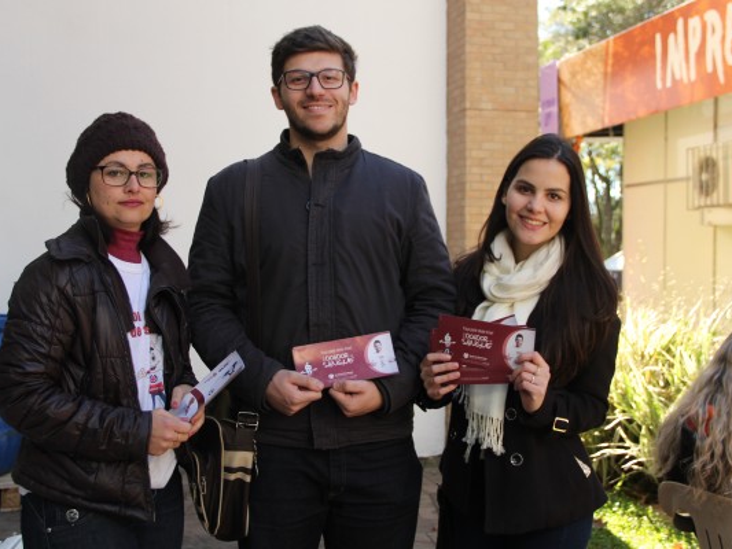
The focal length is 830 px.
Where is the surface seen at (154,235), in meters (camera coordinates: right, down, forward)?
(-0.65, -0.12, 2.54)

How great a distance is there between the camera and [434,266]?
274 centimetres

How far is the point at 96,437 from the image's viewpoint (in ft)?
7.18

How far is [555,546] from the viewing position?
2.50m

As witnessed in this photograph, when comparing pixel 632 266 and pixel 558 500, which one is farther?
pixel 632 266

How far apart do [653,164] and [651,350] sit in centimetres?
793

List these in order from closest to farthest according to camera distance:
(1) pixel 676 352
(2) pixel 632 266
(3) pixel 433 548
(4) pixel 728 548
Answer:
(4) pixel 728 548 < (3) pixel 433 548 < (1) pixel 676 352 < (2) pixel 632 266

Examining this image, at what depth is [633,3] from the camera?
24073 mm

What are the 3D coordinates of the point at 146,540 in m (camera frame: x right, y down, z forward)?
(-0.63, 0.77, 2.38)

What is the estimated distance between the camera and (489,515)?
250 centimetres

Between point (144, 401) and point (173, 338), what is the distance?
0.21 meters

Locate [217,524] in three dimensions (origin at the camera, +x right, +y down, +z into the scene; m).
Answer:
(-0.44, 0.74, 2.45)

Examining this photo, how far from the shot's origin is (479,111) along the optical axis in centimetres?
607

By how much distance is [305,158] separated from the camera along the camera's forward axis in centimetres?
269

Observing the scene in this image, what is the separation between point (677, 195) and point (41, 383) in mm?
11865

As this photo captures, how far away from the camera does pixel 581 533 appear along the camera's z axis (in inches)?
100

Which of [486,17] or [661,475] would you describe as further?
[486,17]

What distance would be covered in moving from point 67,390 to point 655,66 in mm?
10679

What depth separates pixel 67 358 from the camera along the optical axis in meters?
2.26

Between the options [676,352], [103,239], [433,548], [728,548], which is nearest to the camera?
[103,239]

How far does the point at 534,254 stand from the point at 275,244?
83 cm

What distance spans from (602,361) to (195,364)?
3.99 meters

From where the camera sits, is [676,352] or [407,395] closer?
[407,395]
